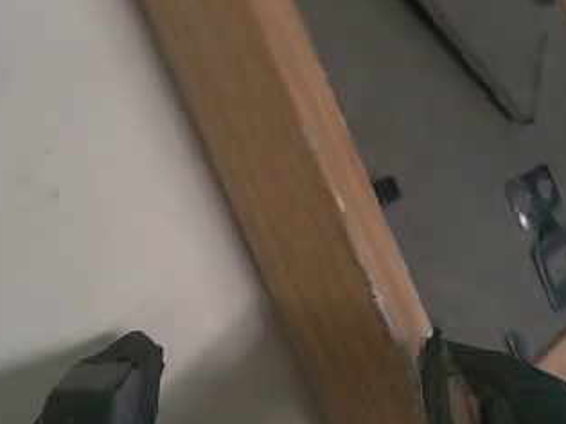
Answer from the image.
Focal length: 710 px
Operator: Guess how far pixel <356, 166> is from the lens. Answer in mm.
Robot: 114 millimeters
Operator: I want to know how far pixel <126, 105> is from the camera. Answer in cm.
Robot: 12.1 centimeters
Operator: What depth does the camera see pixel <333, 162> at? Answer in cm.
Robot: 11.1 centimeters
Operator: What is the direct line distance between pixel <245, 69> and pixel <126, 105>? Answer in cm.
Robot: 2.2 centimeters
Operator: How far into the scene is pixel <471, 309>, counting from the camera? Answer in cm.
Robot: 12.4 centimeters
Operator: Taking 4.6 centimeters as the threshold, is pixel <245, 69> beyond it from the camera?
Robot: yes
